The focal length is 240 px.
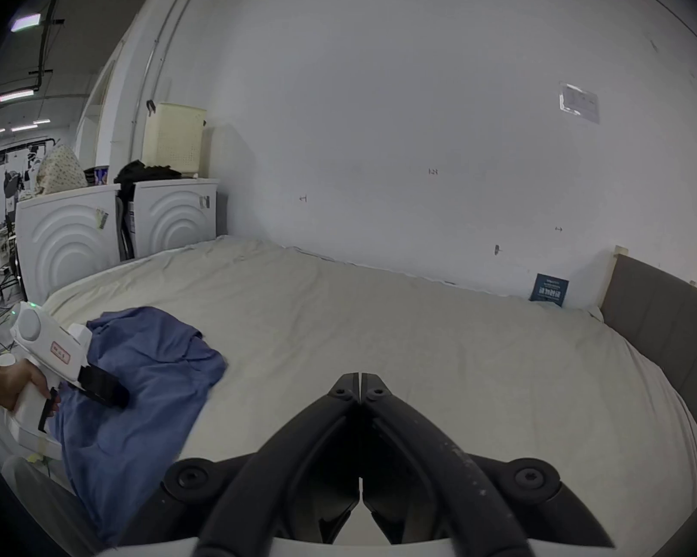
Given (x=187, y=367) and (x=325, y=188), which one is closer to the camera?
(x=187, y=367)

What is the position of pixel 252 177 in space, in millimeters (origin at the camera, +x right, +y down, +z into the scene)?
(-593, -610, 1338)

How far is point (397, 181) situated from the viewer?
101.9cm

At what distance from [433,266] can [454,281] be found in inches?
4.70

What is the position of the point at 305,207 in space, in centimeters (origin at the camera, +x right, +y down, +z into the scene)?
(-23.2, -37.4, 124.2)

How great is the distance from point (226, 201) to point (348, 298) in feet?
4.138

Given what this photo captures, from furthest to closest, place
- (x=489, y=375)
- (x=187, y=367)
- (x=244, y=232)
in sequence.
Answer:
(x=244, y=232) → (x=489, y=375) → (x=187, y=367)

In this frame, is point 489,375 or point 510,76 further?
point 510,76

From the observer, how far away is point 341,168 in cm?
110.4

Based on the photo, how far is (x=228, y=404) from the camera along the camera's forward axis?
0.317 m

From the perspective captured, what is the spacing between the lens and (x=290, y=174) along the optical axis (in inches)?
48.35

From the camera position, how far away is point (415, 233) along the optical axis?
1.051m

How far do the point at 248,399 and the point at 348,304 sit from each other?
39.8 centimetres

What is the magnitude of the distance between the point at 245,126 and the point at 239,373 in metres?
1.502

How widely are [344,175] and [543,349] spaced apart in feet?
3.513

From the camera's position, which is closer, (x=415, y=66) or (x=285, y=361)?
(x=285, y=361)

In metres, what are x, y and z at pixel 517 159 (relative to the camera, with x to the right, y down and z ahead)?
(0.705, -0.499, 0.777)

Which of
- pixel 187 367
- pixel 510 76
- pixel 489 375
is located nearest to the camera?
pixel 187 367

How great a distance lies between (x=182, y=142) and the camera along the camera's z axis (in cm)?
117.7

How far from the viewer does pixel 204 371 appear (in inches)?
14.55

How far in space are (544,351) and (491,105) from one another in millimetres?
980

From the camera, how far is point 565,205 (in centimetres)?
73.6

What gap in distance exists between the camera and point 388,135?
973mm
